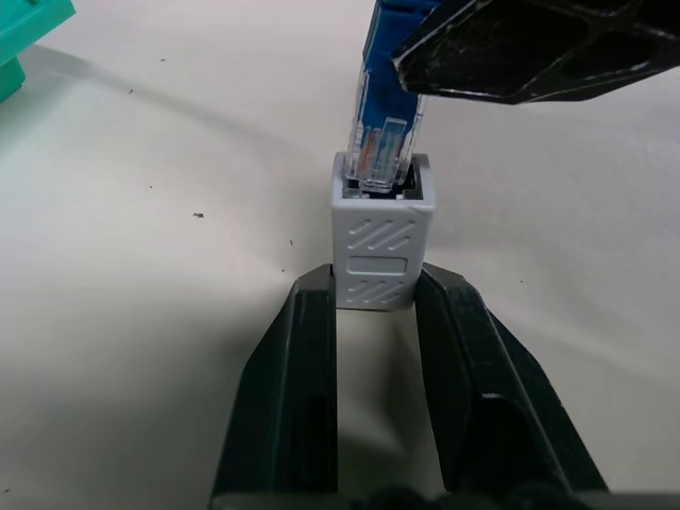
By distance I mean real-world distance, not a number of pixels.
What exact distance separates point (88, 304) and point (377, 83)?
0.087 meters

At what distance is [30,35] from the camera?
13.7 cm

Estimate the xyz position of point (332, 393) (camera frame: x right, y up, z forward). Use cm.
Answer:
(-0.1, -2.1, 6.3)

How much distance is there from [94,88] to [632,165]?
21.1 centimetres

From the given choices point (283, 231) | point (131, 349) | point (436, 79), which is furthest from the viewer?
point (283, 231)

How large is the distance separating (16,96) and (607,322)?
219 millimetres

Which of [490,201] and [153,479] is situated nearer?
[153,479]

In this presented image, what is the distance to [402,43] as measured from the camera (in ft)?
0.220

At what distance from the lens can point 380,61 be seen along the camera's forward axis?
0.071 m

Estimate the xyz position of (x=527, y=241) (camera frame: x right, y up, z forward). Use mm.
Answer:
(56, 4, 125)

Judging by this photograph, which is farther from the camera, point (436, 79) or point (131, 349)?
point (131, 349)

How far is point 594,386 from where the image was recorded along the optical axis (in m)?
0.096

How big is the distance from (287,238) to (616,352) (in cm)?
9.0

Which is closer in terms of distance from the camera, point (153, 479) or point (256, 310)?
point (153, 479)

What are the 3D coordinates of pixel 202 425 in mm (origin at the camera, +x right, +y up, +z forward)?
(-28, -35, 87)

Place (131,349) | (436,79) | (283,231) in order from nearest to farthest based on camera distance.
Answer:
(436,79), (131,349), (283,231)

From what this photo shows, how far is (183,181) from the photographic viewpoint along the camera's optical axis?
136 mm

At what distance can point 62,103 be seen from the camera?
16.3 centimetres

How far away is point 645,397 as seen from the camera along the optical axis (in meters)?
0.095

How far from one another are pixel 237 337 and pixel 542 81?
81mm

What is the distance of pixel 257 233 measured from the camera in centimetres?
12.2

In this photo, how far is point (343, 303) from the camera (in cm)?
10.1
